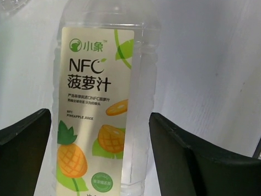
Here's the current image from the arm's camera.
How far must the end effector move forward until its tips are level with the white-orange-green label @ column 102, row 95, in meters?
0.013
